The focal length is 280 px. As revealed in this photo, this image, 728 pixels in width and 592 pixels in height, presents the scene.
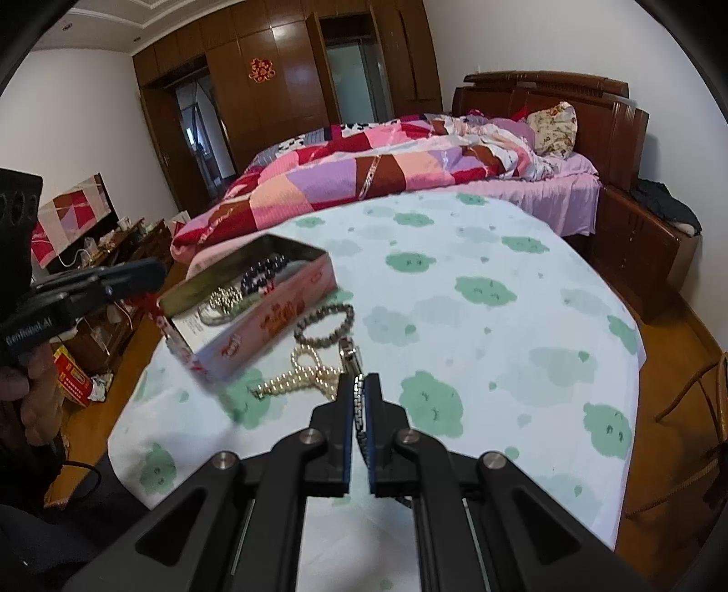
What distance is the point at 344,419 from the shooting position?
0.086m

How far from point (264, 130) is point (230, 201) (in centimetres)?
233.5

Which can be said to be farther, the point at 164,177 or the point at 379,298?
the point at 164,177

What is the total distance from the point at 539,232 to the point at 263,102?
10.734ft

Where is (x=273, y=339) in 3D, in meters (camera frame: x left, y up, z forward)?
(0.087, -0.031, 0.288)

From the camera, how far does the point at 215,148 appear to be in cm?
366.5

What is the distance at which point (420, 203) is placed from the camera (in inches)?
18.26

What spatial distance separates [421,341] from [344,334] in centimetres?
7.6

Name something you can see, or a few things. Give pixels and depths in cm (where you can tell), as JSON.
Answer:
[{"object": "wardrobe door", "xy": [273, 91], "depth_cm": 229.7}, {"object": "red chinese ornament", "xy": [260, 69]}, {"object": "pink tin", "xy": [273, 314], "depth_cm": 28.1}]

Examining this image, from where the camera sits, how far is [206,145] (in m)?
3.544

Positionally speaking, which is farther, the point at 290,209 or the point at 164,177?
the point at 164,177

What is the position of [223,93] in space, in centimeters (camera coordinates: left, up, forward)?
(148.0, 244.5, 215.0)

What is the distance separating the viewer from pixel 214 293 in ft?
1.146

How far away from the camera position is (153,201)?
226.0 centimetres

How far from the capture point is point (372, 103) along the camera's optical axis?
3096 mm

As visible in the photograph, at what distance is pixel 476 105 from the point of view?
1.757m

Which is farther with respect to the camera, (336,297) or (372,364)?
(336,297)

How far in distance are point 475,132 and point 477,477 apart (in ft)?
5.199
